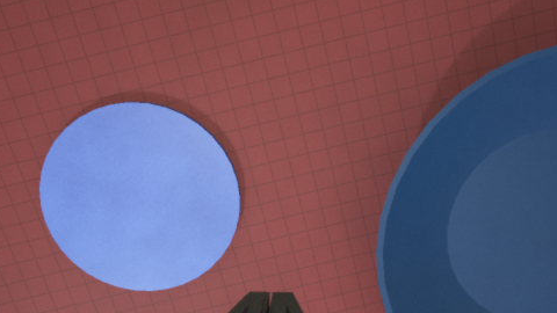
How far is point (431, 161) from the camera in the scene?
0.647ft

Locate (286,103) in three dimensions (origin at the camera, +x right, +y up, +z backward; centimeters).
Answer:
(0.4, 2.4, -21.1)

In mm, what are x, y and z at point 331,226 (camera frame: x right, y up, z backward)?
(26, -35, -223)

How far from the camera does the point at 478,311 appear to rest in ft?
0.737

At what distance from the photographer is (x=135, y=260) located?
0.738 feet

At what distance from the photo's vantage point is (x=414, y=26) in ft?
0.665

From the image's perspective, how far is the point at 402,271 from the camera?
0.207 metres

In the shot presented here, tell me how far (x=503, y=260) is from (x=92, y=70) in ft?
0.711

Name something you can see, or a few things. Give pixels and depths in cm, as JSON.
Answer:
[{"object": "plate", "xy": [543, 221], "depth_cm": 21.6}, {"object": "coaster", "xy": [139, 196], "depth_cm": 21.8}]

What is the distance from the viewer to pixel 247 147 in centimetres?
21.6

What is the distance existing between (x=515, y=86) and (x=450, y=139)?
35 mm

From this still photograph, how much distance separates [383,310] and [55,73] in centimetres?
19.5

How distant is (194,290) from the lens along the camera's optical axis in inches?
9.13

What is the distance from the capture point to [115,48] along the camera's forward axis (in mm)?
209
